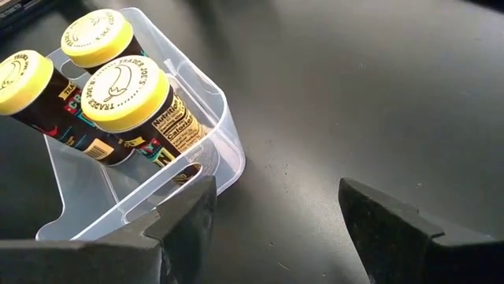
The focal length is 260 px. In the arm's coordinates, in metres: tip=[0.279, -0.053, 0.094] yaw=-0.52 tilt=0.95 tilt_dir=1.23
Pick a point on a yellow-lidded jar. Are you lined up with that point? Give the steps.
Yellow-lidded jar: at (134, 106)
Spot straight below the gripper: (302, 238)
Offset right in the image ≈ -0.075 m
Offset up in the image ≈ 0.049 m
Image right, in the arm's axes = (cos(yaw), sin(yaw)) = (cos(-0.52), sin(-0.52)) = (0.868, -0.497)
Image up, in the arm's axes = (-sin(yaw), cos(yaw)) = (0.497, 0.868)
Move = offset right × image right + offset up × image up = -0.075 × (0.868, -0.497) + 0.049 × (0.497, 0.868) = (-0.041, 0.080) m
Target = tip + move = (0.279, -0.053) + (-0.041, 0.080) = (0.238, 0.027) m
Length of the move = √((-0.041)² + 0.080²) = 0.090 m
Lined up (within 0.02 m)? 0.090 ≥ 0.02, so no
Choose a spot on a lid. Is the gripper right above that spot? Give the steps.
Lid: at (97, 36)
Spot straight below the gripper: (302, 238)
Offset right in the image ≈ -0.119 m
Offset up in the image ≈ 0.116 m
Image right, in the arm's axes = (cos(yaw), sin(yaw)) = (cos(-0.52), sin(-0.52)) = (0.868, -0.497)
Image up, in the arm's axes = (-sin(yaw), cos(yaw)) = (0.497, 0.868)
Move = offset right × image right + offset up × image up = -0.119 × (0.868, -0.497) + 0.116 × (0.497, 0.868) = (-0.046, 0.160) m
Target = tip + move = (0.279, -0.053) + (-0.046, 0.160) = (0.233, 0.107) m
Length of the move = √((-0.046)² + 0.160²) = 0.166 m
Lined up (within 0.02 m)? 0.166 ≥ 0.02, so no
